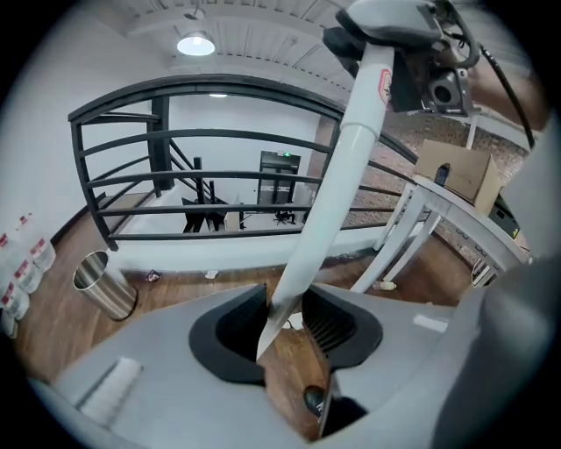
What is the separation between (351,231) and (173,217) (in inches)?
77.95

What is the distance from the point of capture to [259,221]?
251.99 inches

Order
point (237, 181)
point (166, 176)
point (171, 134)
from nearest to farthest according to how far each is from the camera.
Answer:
point (171, 134)
point (166, 176)
point (237, 181)

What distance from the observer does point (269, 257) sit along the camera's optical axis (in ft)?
2.83

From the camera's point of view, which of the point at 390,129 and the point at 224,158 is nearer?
the point at 390,129

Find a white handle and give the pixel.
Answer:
[351,167]

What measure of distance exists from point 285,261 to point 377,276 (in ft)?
1.93

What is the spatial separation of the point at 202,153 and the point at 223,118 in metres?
1.56

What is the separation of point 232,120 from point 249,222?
4.44m

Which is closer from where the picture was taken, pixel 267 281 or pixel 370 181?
pixel 267 281

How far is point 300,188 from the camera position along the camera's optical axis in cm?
671.1

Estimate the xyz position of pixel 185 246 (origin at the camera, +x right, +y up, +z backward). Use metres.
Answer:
(-0.623, -0.178, -0.743)

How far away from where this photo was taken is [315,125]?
531.7cm

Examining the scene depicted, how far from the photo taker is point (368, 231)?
115.3 cm

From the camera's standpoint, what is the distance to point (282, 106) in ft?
14.58

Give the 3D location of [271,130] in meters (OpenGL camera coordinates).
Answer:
(-0.405, 3.759, -4.917)

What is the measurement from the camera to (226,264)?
0.78m

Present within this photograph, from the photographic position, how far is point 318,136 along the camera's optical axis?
5.44 m
